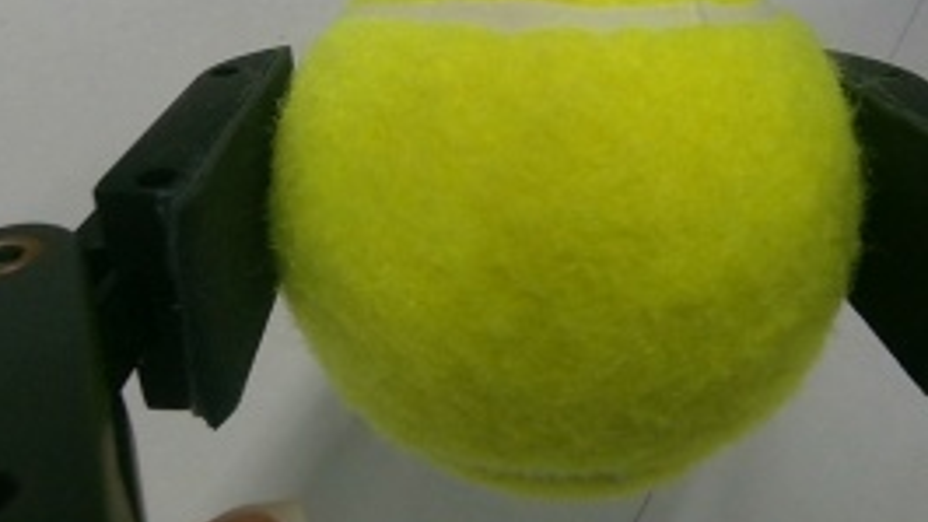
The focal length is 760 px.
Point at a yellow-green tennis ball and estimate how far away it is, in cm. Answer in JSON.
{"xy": [569, 176], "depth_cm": 7.3}
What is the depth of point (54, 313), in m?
0.066
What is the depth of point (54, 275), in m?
0.071
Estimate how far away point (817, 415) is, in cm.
15.8
